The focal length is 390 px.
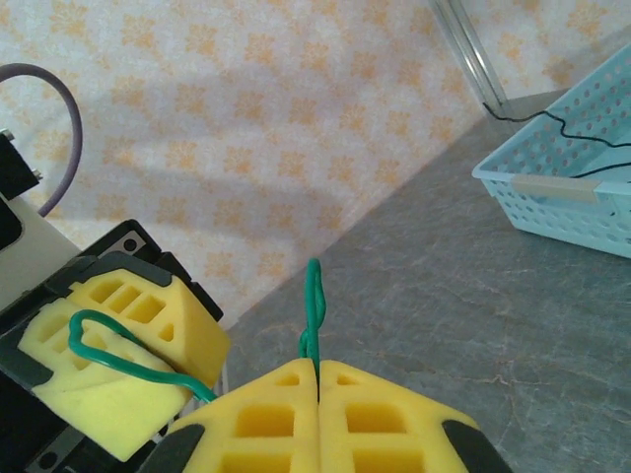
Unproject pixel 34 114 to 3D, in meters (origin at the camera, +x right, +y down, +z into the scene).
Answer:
(-0.402, -0.167, 0.537)

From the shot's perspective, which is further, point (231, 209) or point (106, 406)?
point (231, 209)

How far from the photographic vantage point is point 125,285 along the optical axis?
13.4cm

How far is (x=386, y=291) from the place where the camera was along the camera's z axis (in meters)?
0.473

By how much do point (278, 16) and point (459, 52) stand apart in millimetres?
346

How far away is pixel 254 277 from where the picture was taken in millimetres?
712

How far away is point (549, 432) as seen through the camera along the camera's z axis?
0.237 m

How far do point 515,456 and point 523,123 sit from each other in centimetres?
53.9

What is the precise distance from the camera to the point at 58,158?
1.826 ft

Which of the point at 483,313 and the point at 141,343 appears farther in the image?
the point at 483,313

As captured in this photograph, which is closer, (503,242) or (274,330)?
(503,242)

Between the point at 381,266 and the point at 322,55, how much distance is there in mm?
390

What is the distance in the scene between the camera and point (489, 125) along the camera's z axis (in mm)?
702

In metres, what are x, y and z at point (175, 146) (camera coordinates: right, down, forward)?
(-0.236, -0.143, 0.633)

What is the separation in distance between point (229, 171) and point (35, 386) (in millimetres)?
584

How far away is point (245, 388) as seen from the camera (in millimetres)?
77

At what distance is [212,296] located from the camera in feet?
2.289
